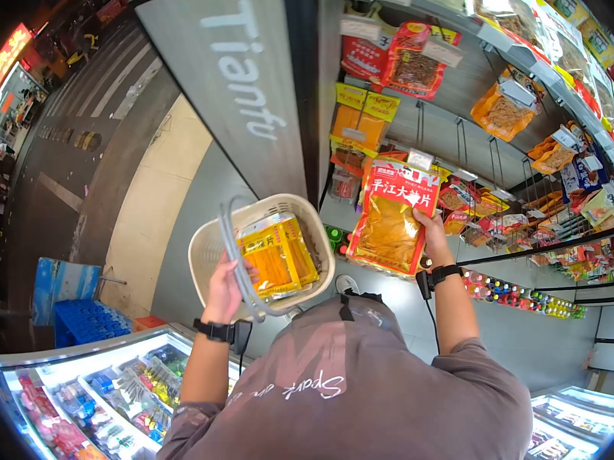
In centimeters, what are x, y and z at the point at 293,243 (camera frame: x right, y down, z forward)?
(-4.2, 4.2, 74.8)

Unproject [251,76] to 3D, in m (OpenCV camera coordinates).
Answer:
(-0.101, -0.270, 0.345)

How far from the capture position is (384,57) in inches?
18.30

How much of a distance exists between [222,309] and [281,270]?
326 mm

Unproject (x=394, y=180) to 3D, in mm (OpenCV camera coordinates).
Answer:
(200, -113, 506)

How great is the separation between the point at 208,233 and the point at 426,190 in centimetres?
64.9

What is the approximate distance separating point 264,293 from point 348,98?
2.303 ft

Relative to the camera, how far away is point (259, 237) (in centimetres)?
74.5

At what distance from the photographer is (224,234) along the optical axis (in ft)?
1.554

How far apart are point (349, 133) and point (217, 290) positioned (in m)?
0.447

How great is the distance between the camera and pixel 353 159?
3.356 feet

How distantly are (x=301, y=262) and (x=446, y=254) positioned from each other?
439 millimetres

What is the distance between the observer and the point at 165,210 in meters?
2.303

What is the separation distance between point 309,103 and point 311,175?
1.139ft

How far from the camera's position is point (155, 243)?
1.949 metres

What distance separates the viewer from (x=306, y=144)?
53.5 centimetres

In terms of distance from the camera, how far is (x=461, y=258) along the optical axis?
127.4 centimetres

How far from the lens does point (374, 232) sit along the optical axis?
0.506 metres
